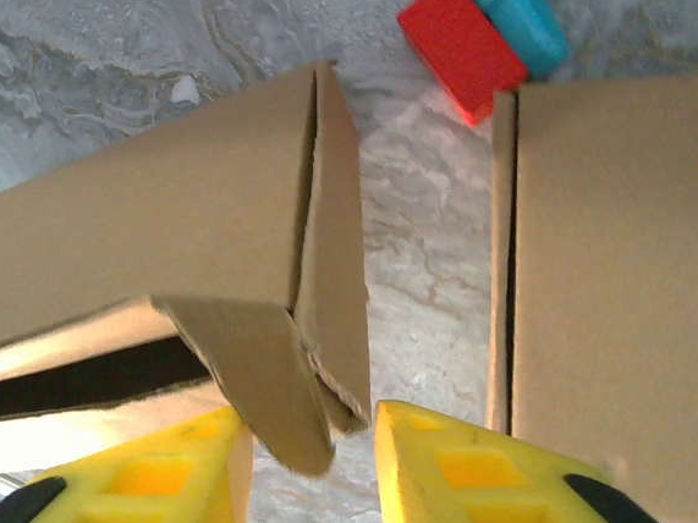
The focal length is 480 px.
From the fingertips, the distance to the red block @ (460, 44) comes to 184mm.
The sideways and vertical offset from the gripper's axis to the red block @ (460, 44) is 67mm to the right and 63mm up.
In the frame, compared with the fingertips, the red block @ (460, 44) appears higher.
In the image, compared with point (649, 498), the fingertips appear higher.
